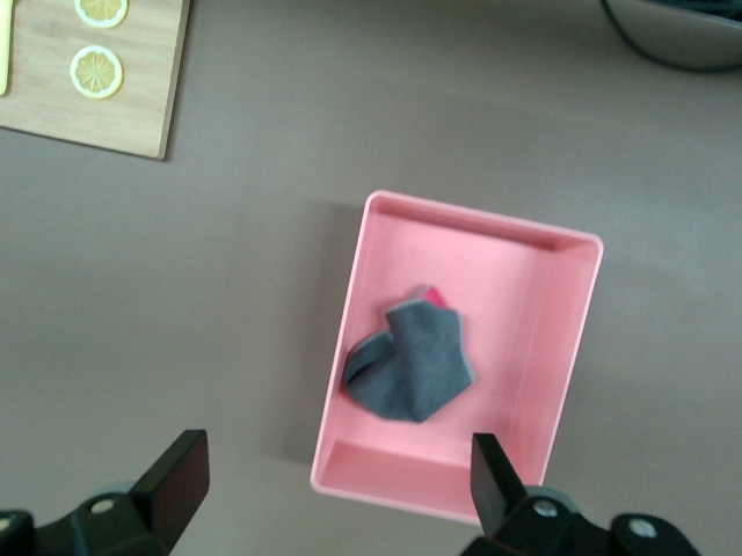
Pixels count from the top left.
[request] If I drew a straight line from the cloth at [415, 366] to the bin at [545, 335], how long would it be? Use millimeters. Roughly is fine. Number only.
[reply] 158
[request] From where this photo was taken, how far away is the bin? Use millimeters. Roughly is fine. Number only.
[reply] 530
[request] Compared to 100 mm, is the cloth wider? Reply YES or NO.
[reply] YES
